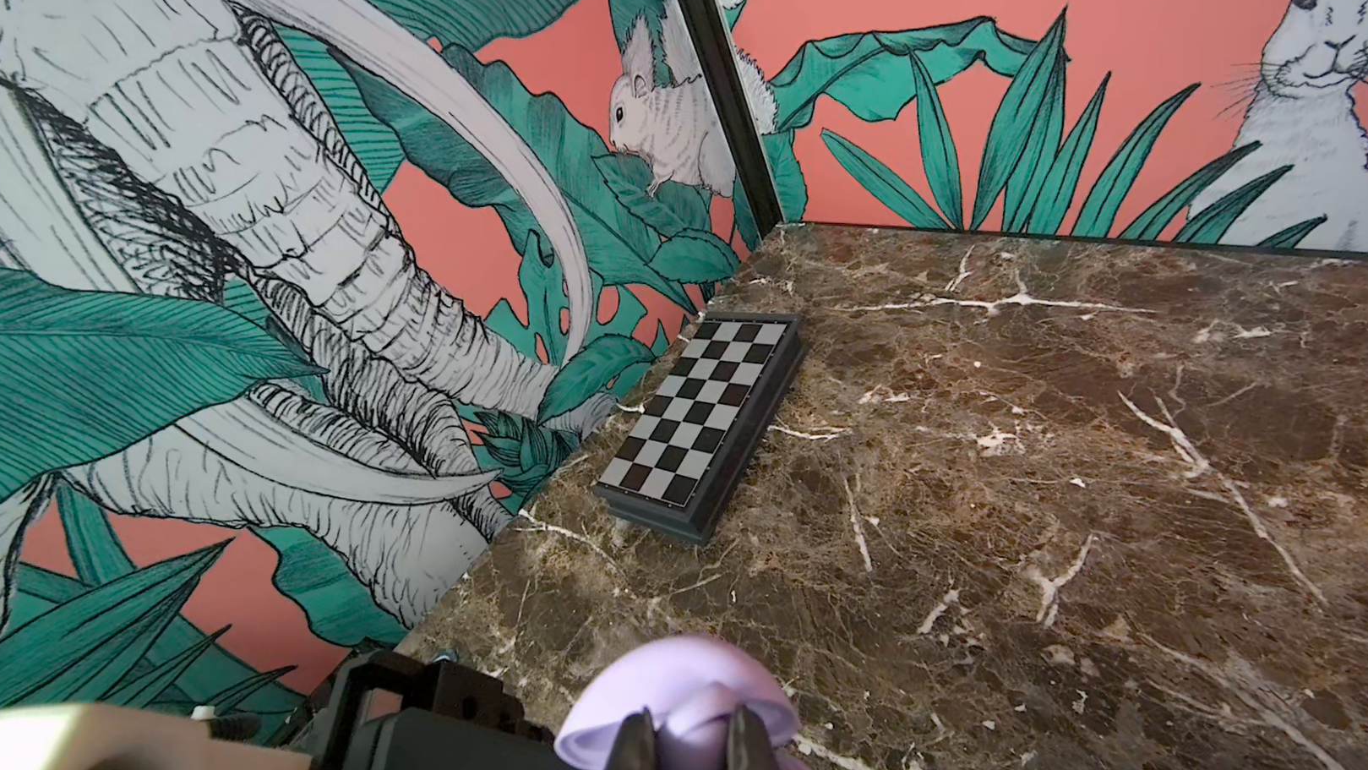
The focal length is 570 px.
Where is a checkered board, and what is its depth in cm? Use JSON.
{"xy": [669, 477], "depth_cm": 52.7}
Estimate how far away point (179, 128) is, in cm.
41.7
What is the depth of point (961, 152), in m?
0.612
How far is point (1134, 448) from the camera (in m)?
0.407
